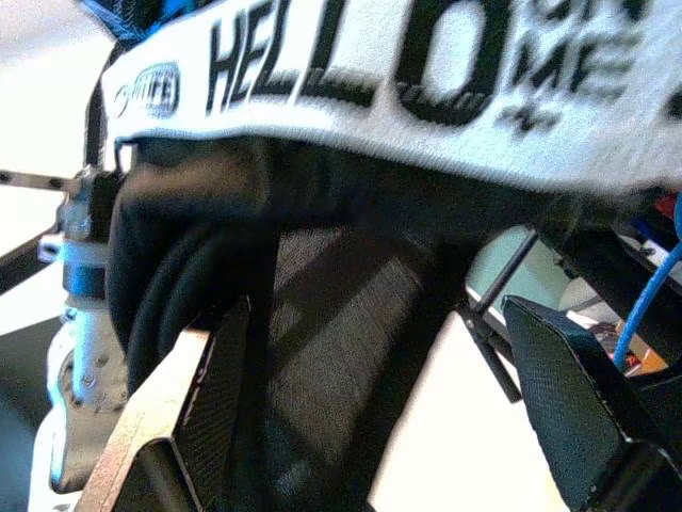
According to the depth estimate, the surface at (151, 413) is 0.069 meters from the camera.
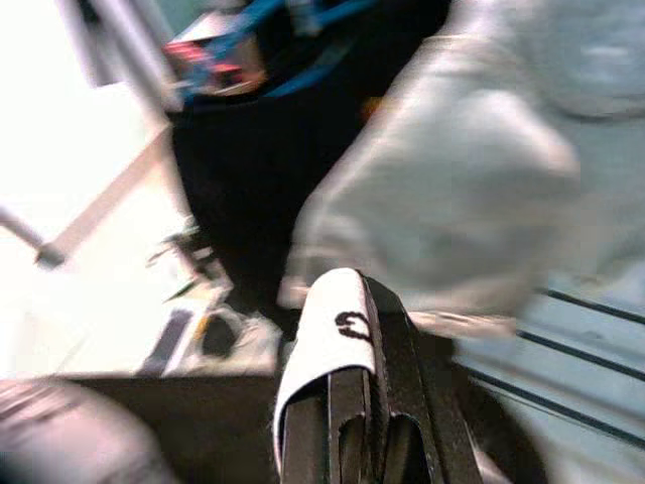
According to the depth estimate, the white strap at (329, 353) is 0.071 meters from the camera.
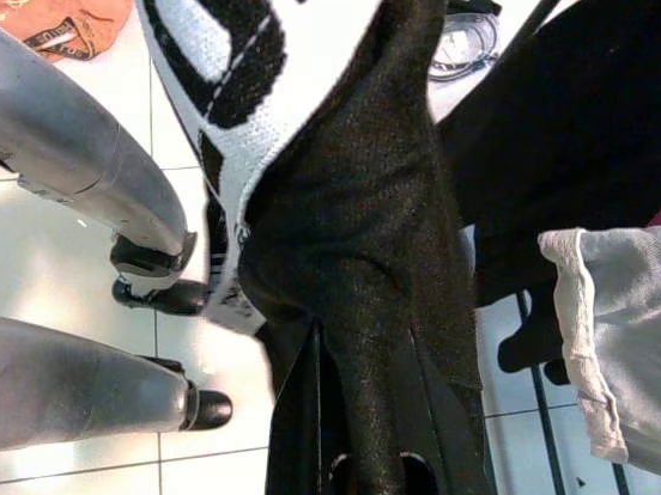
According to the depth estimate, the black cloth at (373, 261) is 0.078 meters from the camera.
